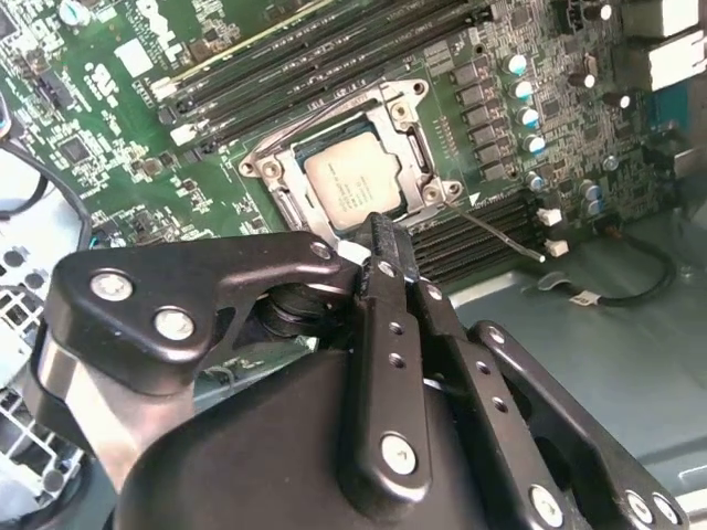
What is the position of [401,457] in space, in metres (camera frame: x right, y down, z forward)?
(0.007, 0.028, 0.062)

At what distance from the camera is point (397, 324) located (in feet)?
0.309

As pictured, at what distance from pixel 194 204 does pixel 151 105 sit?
0.176 feet

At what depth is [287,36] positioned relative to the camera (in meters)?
0.197

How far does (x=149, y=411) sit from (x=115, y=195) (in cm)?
20.3

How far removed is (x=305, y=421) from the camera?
6.9 centimetres

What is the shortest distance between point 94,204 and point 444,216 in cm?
19.3

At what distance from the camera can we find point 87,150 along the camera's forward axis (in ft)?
0.728

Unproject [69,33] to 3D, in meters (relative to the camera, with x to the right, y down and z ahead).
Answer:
(-0.129, -0.104, 0.197)

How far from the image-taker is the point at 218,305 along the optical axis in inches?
3.34

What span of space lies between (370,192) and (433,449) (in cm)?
17.0

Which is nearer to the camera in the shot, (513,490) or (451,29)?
(513,490)

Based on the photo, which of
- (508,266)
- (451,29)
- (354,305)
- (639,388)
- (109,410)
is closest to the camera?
(109,410)

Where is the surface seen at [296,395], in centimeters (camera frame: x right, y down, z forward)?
(-0.9, 2.2, 7.2)

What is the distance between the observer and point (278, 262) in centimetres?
10.1

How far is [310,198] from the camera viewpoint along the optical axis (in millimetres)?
232

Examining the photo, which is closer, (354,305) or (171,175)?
(354,305)

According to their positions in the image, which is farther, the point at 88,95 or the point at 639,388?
the point at 88,95

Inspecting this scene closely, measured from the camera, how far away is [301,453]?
0.063 metres

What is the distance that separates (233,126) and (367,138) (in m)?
0.067

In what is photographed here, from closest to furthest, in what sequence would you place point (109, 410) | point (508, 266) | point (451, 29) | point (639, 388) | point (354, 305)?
point (109, 410)
point (354, 305)
point (639, 388)
point (451, 29)
point (508, 266)

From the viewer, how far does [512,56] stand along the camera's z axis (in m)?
0.203

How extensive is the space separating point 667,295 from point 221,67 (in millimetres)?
235
